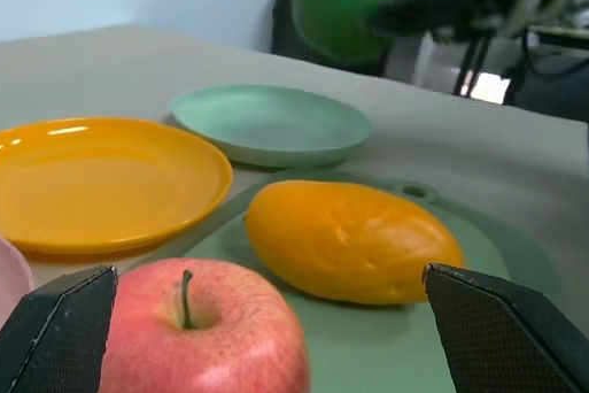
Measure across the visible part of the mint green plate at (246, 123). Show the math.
Actual size ≈ 17.9 cm
Edge pixels: (174, 115), (368, 137)
Size in the image = √((368 − 174)² + (137 − 115)²) = 195 px
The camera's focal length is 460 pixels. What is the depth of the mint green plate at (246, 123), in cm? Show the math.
Distance from the camera = focal length × actual size ÷ size in the image = 460 × 17.9 ÷ 195 = 42.2 cm
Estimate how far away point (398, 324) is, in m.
0.227
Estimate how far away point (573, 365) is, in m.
0.060
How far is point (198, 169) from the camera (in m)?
0.350
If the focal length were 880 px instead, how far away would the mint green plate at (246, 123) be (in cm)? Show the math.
Distance from the camera = focal length × actual size ÷ size in the image = 880 × 17.9 ÷ 195 = 80.8 cm
